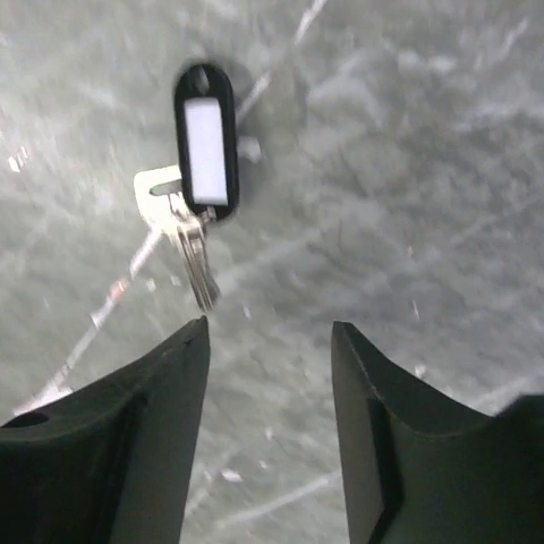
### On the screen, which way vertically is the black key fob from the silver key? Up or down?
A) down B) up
B

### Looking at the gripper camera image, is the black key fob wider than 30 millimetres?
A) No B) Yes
A

